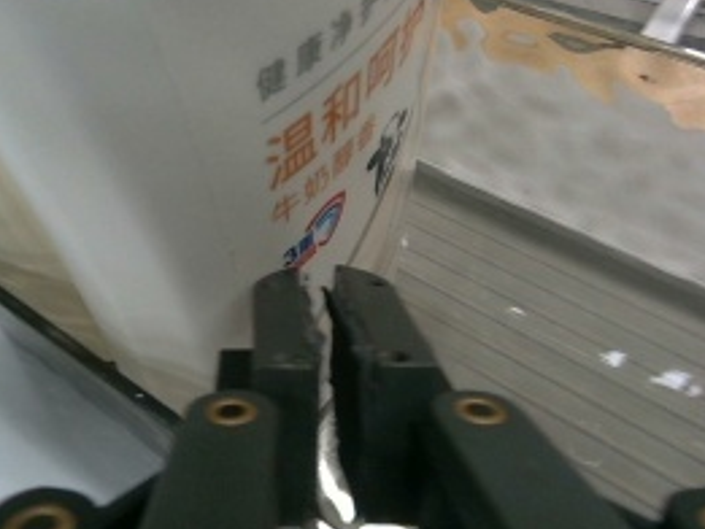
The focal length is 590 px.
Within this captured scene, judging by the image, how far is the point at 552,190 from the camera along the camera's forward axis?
8.68 inches

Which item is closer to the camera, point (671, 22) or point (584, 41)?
point (584, 41)

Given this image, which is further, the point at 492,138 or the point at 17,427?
the point at 492,138

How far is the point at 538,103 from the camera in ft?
0.65

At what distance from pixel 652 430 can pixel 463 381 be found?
5.5cm

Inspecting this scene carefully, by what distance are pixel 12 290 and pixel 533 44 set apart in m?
0.16

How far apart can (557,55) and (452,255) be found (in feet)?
0.23

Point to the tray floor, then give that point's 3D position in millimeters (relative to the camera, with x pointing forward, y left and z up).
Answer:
(571, 311), at (208, -72, -16)

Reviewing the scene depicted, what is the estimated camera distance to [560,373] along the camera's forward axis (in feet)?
0.64

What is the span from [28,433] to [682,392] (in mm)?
204

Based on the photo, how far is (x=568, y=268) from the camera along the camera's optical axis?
0.22 meters

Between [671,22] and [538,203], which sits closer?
[538,203]

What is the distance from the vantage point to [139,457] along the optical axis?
6.74 inches

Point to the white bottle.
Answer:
[236,122]

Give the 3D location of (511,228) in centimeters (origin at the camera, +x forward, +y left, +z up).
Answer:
(22.7, -5.7, 1.3)

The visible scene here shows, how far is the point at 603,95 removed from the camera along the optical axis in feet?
0.61

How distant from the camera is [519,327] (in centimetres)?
20.3

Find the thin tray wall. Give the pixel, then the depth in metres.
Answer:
[6, 295], 0.117 metres

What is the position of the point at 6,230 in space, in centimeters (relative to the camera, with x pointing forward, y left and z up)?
(11.8, 7.5, 0.7)

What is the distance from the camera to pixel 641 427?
0.611 feet
